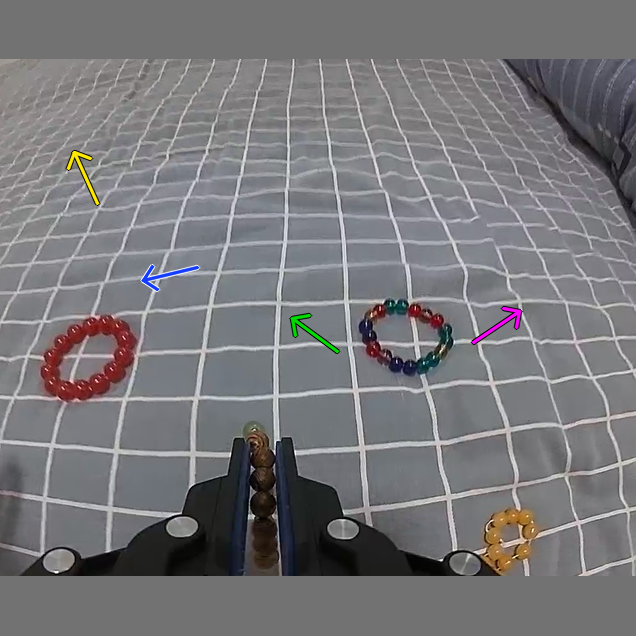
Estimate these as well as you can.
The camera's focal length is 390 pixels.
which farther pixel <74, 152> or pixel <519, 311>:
Pixel <74, 152>.
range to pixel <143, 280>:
12 in.
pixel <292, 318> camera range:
11 in.
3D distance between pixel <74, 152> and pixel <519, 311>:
23 in.
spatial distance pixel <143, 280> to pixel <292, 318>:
5 in.
